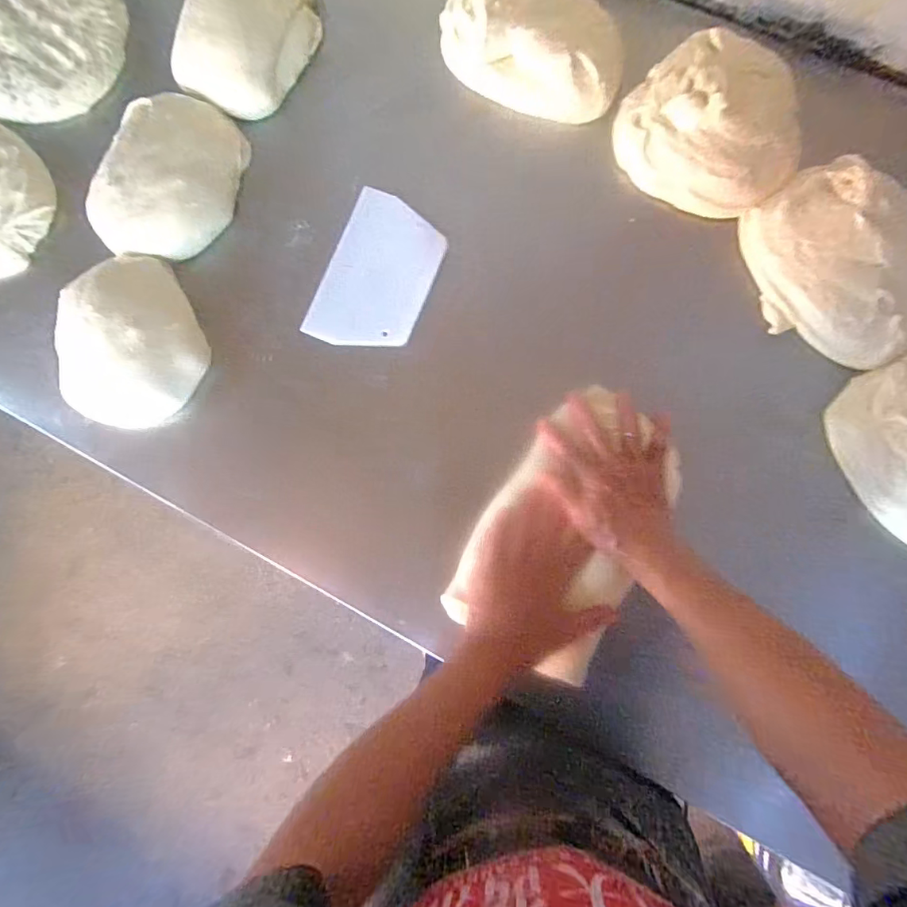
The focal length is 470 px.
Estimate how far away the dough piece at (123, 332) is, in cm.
55.3
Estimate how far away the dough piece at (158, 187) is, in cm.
56.8
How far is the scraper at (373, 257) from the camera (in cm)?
55.6
